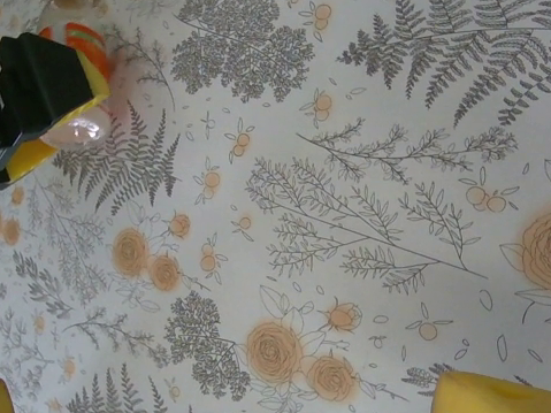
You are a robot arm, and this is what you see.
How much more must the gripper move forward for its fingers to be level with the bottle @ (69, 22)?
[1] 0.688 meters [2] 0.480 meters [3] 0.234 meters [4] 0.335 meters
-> [4]
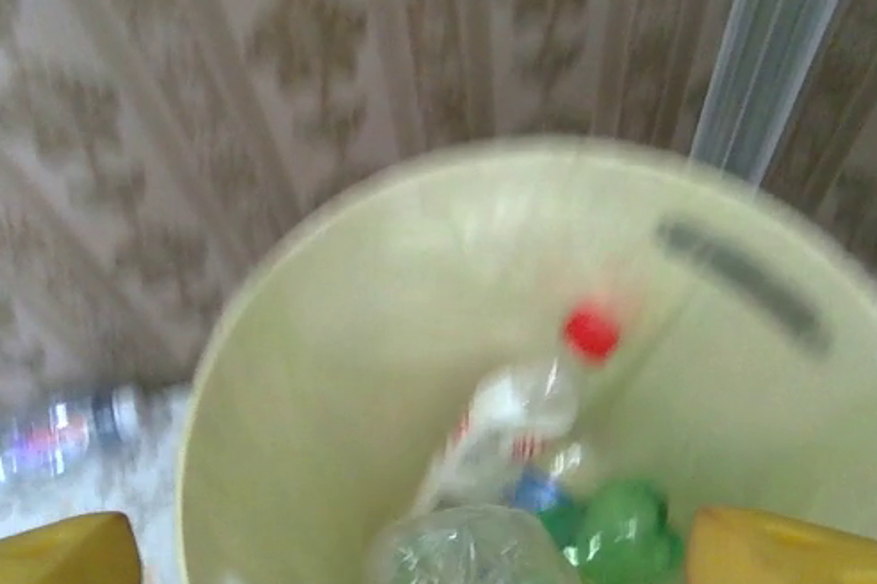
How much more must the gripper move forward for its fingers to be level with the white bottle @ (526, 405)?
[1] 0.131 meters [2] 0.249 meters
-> [2]
